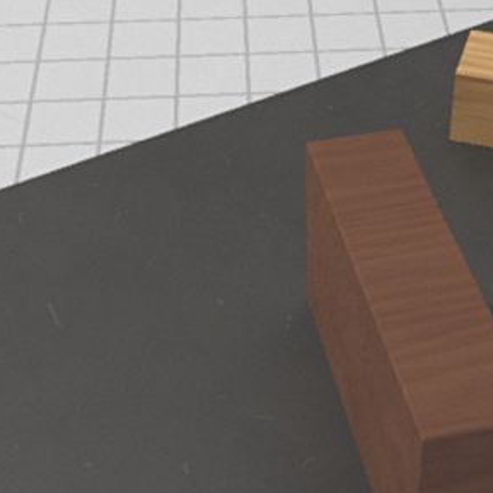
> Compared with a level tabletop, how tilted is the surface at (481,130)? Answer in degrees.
Approx. 90°.
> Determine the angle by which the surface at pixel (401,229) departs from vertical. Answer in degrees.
Approx. 90°.
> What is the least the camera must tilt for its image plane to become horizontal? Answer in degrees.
Approx. 48°.
